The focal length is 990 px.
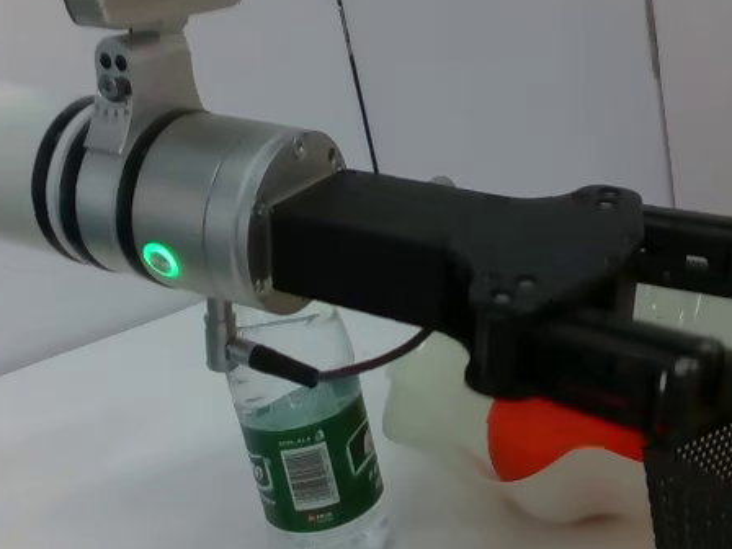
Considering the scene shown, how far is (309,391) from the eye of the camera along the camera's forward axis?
1.454 feet

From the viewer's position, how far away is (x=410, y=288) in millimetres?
251

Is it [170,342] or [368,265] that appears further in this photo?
[170,342]

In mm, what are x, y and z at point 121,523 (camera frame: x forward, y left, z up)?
(566, 139, -142)

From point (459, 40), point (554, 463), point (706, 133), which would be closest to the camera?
point (554, 463)

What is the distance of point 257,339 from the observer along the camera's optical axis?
44.0 cm

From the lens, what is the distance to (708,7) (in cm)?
55.0

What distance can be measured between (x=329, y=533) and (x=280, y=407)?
0.221ft

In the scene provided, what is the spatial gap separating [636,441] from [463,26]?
40.8 centimetres

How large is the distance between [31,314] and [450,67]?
41.8cm

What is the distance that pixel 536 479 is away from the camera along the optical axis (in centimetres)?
42.5

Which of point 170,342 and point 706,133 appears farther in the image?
point 170,342

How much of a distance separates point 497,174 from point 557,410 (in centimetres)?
35.3

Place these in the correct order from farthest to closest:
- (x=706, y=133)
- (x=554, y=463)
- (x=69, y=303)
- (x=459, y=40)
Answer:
(x=69, y=303)
(x=459, y=40)
(x=706, y=133)
(x=554, y=463)

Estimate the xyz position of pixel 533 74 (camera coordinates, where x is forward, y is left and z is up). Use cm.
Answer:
(70.7, -11.9, 14.3)

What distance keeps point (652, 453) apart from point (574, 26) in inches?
16.16

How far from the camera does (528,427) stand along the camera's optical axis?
0.473m

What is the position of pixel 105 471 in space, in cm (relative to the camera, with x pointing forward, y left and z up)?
(63.3, 16.6, -12.6)

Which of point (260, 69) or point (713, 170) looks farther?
point (260, 69)

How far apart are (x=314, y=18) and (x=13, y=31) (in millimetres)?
265

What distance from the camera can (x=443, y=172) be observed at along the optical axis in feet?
2.837

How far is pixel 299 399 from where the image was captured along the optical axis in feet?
1.450

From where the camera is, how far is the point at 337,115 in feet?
3.106
